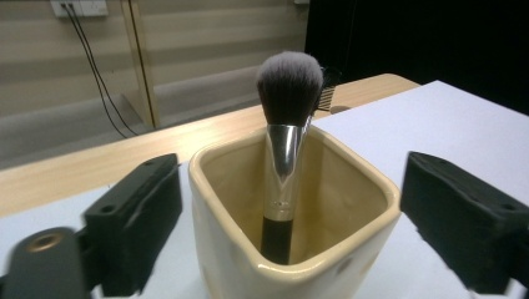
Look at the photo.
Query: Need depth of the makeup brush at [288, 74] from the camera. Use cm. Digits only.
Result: 13.1
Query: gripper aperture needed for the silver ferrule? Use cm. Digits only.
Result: 1.8
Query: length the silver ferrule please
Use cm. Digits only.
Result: 4.9
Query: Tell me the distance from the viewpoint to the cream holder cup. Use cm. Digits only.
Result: 15.4
